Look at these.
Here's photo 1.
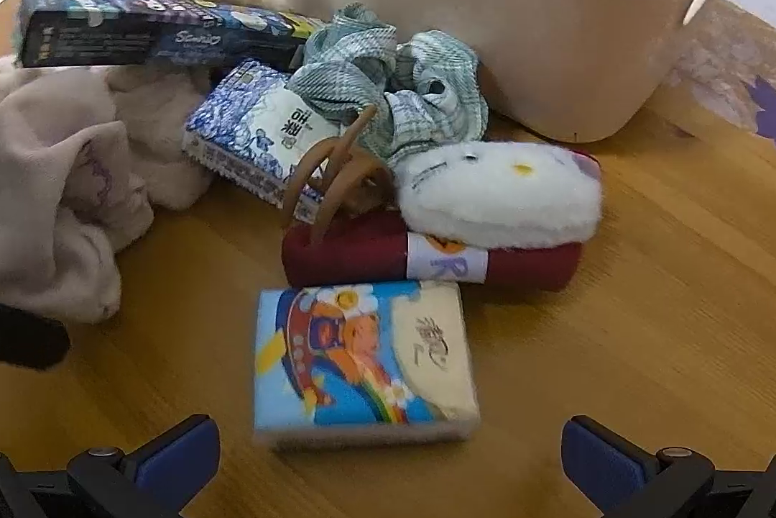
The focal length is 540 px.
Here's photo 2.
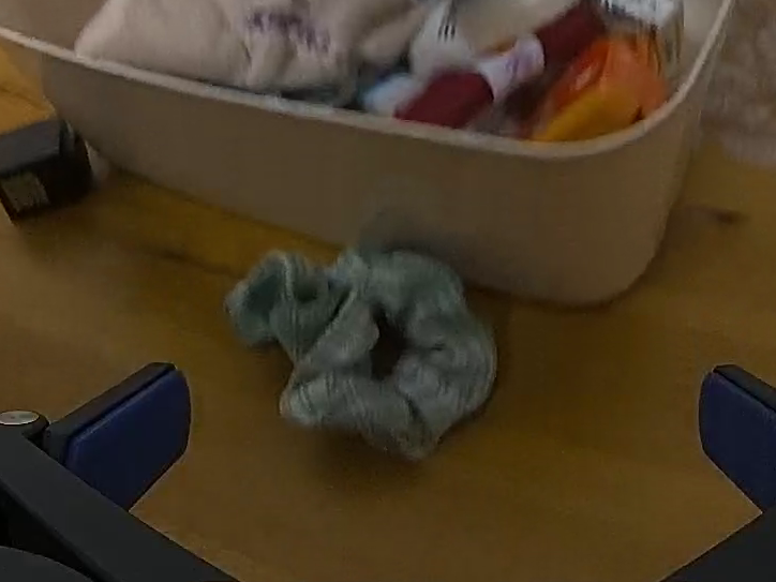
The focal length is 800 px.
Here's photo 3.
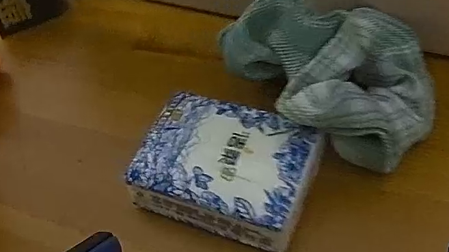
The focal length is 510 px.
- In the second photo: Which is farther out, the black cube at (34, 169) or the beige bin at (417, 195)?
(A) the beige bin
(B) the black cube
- B
